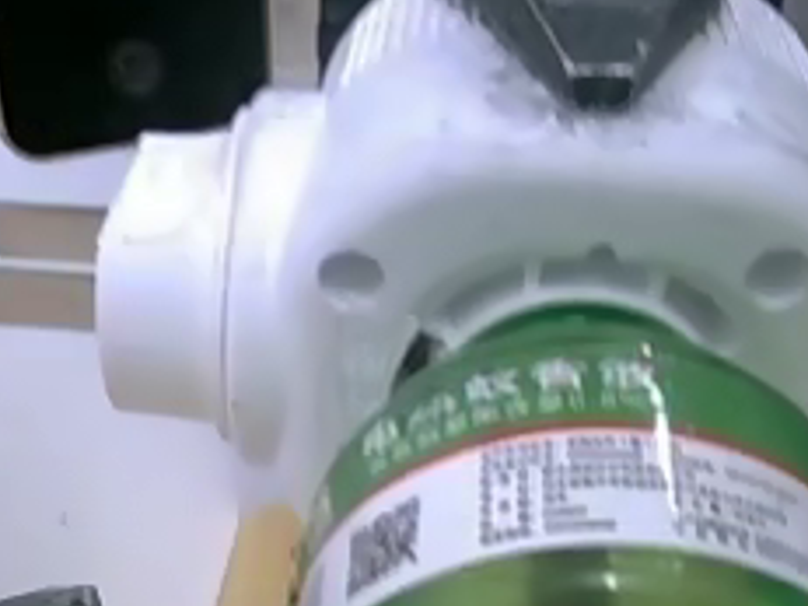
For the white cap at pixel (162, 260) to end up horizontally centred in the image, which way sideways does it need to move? right
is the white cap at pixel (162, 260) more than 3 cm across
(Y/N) N
